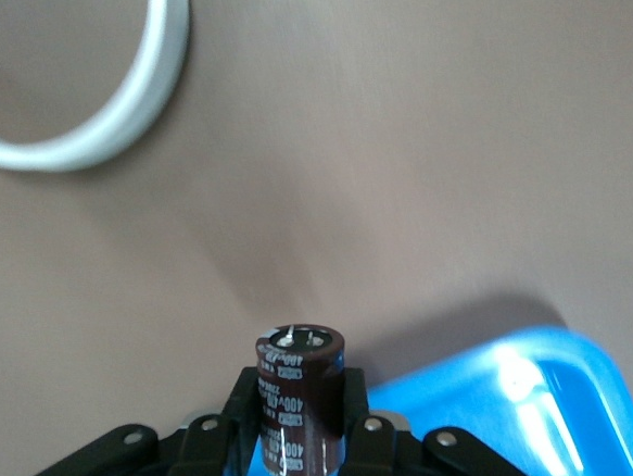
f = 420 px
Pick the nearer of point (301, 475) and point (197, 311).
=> Point (301, 475).
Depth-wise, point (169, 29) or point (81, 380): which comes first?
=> Point (169, 29).
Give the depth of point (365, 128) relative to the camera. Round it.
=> About 22 centimetres.
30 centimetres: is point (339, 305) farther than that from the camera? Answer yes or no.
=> No.
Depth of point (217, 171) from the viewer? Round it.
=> About 23 centimetres.
